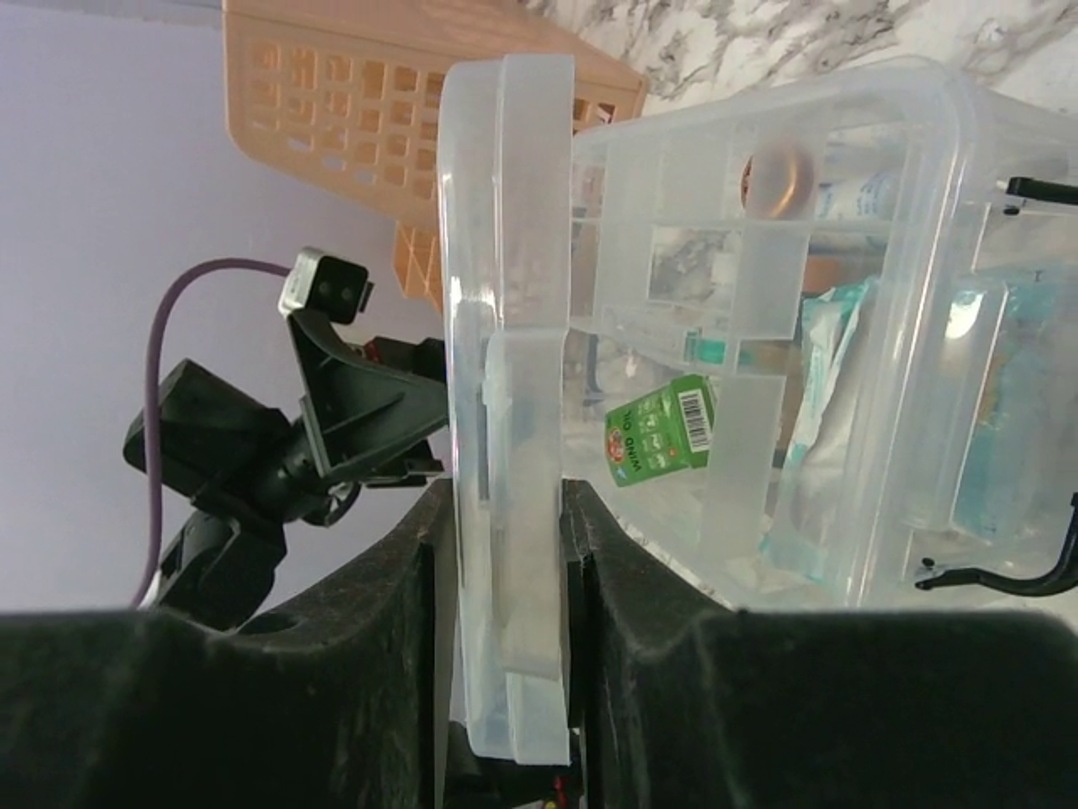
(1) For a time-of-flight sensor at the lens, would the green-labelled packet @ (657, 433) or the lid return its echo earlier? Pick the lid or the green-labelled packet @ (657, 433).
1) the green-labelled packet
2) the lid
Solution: 2)
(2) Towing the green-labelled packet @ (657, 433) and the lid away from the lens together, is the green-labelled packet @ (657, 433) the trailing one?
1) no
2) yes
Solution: 1)
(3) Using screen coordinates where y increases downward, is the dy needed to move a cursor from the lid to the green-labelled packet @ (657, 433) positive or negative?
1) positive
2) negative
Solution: 1)
